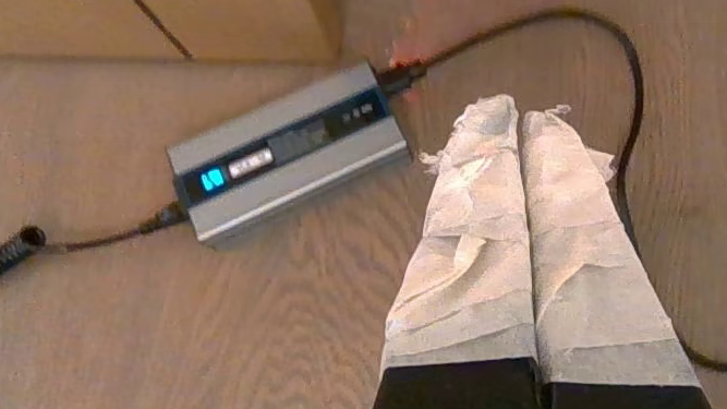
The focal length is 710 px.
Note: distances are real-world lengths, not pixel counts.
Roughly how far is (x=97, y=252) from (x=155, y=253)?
5.9cm

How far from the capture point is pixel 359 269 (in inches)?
26.84

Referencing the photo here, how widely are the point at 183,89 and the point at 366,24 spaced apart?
0.202 metres

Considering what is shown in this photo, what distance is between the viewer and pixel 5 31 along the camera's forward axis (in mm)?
718

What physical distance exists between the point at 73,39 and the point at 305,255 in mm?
313

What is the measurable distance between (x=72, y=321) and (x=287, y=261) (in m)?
0.211

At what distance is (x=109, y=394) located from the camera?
0.693 m

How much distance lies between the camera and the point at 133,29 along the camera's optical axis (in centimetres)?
69.1

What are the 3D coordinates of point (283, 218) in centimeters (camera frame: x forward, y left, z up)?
(70.3, 7.6, -1.2)

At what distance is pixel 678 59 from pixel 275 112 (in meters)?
0.406

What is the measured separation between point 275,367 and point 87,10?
1.201 feet

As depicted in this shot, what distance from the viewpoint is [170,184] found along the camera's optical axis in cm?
73.0

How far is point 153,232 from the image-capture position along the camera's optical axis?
0.701 m

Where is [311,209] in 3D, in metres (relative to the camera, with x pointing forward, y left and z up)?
(0.702, 0.049, -0.004)

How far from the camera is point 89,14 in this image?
665 mm

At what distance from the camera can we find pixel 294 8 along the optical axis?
618 millimetres

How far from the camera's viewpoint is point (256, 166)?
665 millimetres

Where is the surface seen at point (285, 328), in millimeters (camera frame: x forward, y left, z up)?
(680, 71, -114)
